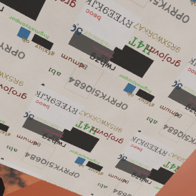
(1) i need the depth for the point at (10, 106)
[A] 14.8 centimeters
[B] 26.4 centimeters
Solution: B
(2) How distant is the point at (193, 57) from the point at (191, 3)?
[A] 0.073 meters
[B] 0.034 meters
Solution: B
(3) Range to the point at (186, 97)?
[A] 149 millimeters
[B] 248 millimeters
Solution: B
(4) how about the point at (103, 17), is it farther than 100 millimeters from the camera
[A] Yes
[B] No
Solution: A
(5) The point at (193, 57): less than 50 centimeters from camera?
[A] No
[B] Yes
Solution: B
